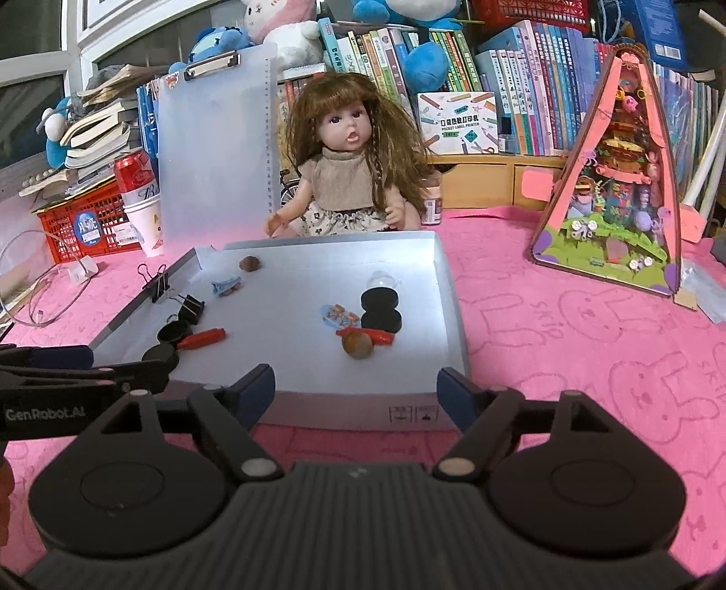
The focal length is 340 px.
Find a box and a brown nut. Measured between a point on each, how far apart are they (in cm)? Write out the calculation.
Box: at (454, 121), depth: about 43.8 cm
Brown nut: at (356, 343), depth: about 24.0 cm
Offset in the image plane: about 31.7 cm
Depth offset = 43.8 - 24.0 = 19.8 cm
Distance = sqrt(offset in the image plane^2 + depth offset^2) = sqrt(31.7^2 + 19.8^2) = 37.4 cm
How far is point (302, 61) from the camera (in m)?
0.440
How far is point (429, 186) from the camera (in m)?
0.426
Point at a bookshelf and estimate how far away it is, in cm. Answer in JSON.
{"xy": [475, 181], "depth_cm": 46.7}
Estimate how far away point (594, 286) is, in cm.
28.9
